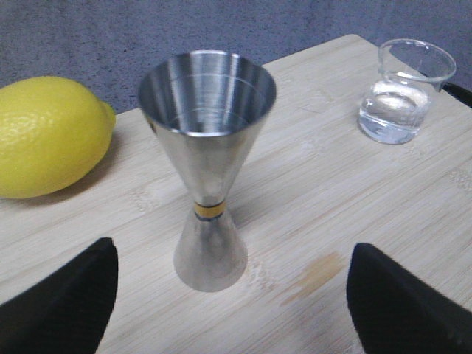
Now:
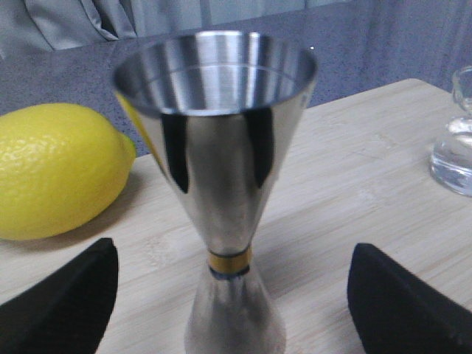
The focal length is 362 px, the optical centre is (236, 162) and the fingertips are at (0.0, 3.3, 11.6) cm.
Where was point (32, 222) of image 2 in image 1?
[38, 184]
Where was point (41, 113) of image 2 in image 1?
[37, 90]
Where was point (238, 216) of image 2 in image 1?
[217, 183]
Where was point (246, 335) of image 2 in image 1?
[220, 255]
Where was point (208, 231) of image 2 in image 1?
[196, 193]
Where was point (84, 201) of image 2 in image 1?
[79, 164]
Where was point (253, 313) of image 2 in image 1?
[226, 241]
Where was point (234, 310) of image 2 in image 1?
[213, 240]
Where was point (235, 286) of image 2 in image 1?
[214, 225]
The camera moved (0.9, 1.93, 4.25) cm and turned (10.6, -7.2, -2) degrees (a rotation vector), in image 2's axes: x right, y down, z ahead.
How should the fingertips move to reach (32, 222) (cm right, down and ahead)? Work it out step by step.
Match in image 1: (38, 184)
Lens distortion: small
With the camera's turn undone = (38, 184) rotated by (-10.6, 7.2, 2) degrees = (88, 243)
Shift in x = 88 - 32 = 56 px
Pixels from centre = 88 - 236 = -148 px
Depth = (focal length * move right - pixels from centre * move ahead) / shift = (362 * 0.9 - (-148) * 4.25) / 56 = (325.8 - (-629)) / 56 = 954.8 / 56 = 17.1 cm
Right of the camera = (x - centre x) * depth / focal length = (32 - 236) * 17.1 / 362 = -9.6 cm
Down from the camera = (y - centre y) * depth / focal length = (222 - 162) * 17.1 / 362 = 2.8 cm
From the fingertips = (right, down, depth) - fingertips = (-9.6, 2.8, 17.1) - (0.0, 3.3, 11.6) = (-9.6, -0.5, 5.5) cm
Between the fingers? no
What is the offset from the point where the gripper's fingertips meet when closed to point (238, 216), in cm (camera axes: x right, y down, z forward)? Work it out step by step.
Match in image 1: (217, 183)
Lens distortion: small
With the camera's turn undone = (217, 183) rotated by (-10.6, 7.2, 2) degrees = (261, 252)
Shift in y = 252 - 216 = 36 px
Pixels from centre = 252 - 162 = 90 px
Depth = (focal length * move down - pixels from centre * move ahead) / shift = (362 * 1.93 - 90 * 4.25) / 36 = (698.66 - 382.5) / 36 = 316.16 / 36 = 8.8 cm
Right of the camera = (x - centre x) * depth / focal length = (238 - 236) * 8.8 / 362 = 0.0 cm
Down from the camera = (y - centre y) * depth / focal length = (216 - 162) * 8.8 / 362 = 1.3 cm
From the fingertips = (right, down, depth) - fingertips = (0.0, 1.3, 8.8) - (0.0, 3.3, 11.6) = (0.0, -2.0, -2.8) cm
Between the fingers? no
